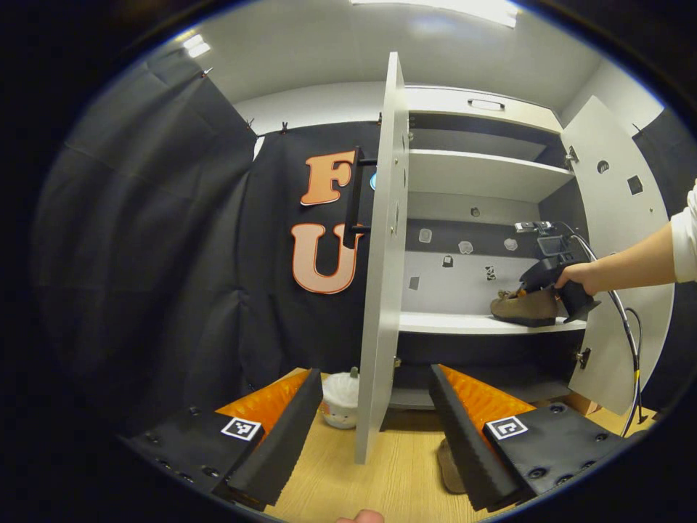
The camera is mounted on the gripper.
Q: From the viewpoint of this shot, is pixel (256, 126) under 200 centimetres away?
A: Yes
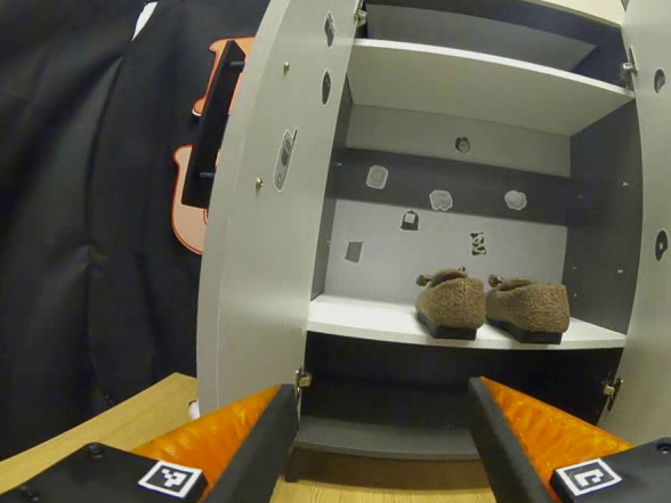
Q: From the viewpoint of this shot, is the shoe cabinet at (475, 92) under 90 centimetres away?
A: Yes
